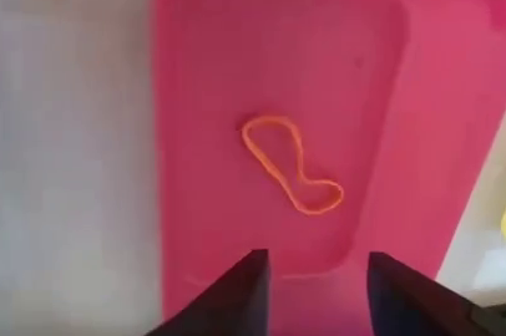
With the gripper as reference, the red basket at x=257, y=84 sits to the left.
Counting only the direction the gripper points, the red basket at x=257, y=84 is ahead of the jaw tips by 10 cm.
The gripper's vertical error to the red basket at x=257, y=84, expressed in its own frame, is 4 cm up.
